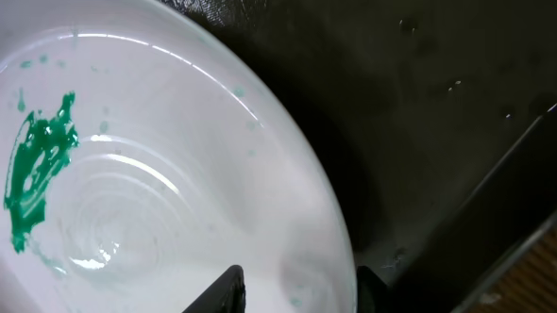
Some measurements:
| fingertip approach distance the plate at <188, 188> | 1.9 centimetres |
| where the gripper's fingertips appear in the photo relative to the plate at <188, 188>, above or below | below |
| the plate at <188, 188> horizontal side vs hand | left |
